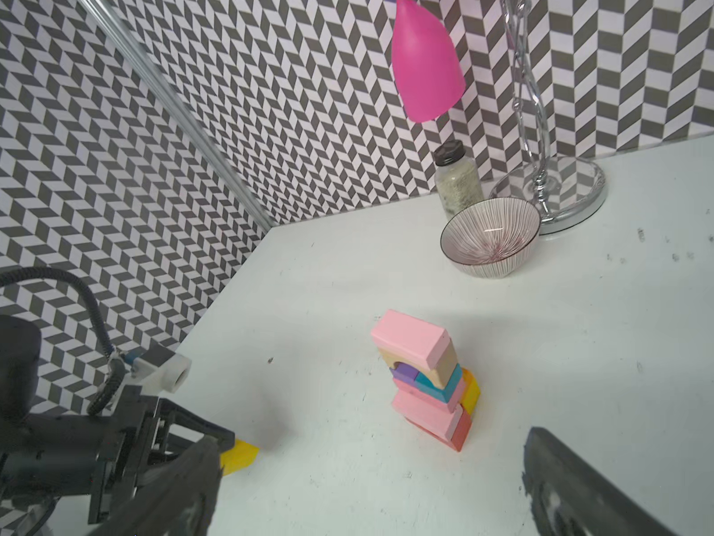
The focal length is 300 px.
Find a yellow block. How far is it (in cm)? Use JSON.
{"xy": [472, 391], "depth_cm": 27.9}
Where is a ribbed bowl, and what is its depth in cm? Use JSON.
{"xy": [490, 235], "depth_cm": 39.2}
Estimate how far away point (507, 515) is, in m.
0.229
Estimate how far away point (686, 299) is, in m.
0.265
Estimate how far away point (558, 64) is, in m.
0.404
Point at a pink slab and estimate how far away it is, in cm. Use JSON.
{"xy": [440, 421], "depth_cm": 25.3}
